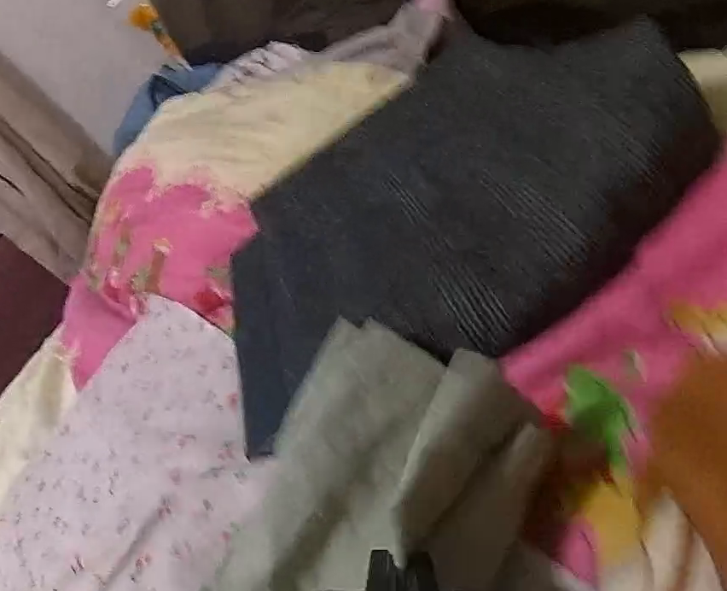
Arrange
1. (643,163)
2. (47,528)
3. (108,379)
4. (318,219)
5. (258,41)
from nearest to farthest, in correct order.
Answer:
(643,163), (318,219), (47,528), (108,379), (258,41)

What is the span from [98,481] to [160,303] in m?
0.21

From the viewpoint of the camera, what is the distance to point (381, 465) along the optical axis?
228mm

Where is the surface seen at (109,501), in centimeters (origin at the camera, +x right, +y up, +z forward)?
(-19.0, -14.6, 43.0)

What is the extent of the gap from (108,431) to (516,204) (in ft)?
1.42

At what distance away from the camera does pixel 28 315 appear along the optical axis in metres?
1.99

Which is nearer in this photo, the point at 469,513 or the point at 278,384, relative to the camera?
the point at 469,513

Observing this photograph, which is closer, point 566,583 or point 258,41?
point 566,583

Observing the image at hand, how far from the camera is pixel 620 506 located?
147 millimetres

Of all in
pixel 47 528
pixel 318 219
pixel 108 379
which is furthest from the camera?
pixel 108 379

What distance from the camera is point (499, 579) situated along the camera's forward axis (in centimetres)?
15.7

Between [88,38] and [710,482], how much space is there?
96.28 inches

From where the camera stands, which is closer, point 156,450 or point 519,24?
point 156,450

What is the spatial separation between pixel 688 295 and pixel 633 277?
0.02m

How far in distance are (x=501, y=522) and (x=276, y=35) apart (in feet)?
3.02

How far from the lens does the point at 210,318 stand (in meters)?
0.55

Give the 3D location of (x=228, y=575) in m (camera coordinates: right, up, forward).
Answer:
(-0.055, -0.109, 0.232)

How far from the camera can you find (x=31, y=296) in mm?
1988

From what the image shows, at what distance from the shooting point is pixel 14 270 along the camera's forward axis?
197.1 centimetres

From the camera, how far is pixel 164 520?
0.34 metres

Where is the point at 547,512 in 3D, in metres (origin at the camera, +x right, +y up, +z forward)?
(0.051, -0.058, 0.163)

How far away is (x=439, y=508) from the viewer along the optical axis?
0.440 ft

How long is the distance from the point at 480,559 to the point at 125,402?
496mm
